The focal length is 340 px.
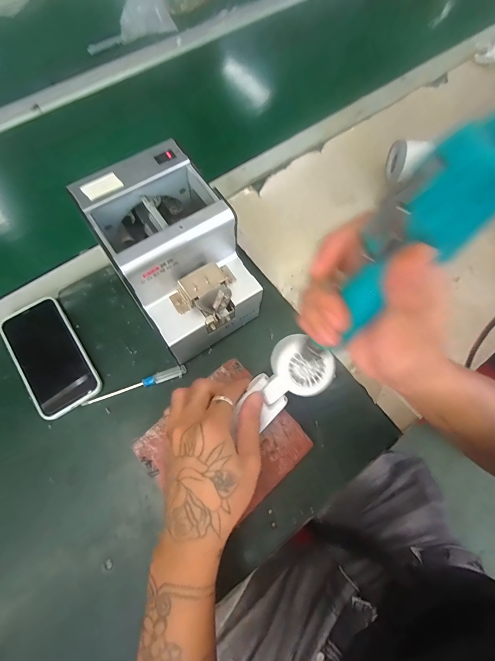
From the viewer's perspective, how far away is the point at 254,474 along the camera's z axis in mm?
292

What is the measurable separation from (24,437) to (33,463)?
0.104 ft

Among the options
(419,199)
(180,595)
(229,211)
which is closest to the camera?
(419,199)

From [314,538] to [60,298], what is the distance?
1.643 ft

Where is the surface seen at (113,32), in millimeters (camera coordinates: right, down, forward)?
(-267, -593, 672)

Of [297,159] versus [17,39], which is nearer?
[297,159]

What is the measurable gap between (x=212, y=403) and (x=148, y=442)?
0.096 metres

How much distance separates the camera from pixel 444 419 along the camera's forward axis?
10.86 inches

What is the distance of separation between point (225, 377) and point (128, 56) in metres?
0.681

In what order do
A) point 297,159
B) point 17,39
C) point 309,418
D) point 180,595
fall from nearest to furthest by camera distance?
1. point 180,595
2. point 309,418
3. point 297,159
4. point 17,39

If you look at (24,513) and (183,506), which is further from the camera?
(24,513)

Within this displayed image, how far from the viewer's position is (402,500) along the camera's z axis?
1.667 feet

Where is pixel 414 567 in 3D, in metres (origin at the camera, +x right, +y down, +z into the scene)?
(0.214, 0.304, 0.434)

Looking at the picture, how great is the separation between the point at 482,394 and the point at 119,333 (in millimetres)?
391

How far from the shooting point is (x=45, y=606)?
1.097 ft

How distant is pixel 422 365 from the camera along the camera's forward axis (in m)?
0.214

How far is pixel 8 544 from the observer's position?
0.351 m

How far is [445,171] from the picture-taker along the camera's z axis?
13.6 centimetres

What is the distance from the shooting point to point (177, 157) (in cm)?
35.4

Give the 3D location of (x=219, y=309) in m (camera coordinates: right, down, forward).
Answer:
(-0.030, -0.022, 0.368)

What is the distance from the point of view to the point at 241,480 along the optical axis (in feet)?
0.925

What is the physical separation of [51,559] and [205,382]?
0.800 feet

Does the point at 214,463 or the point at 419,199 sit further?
the point at 214,463
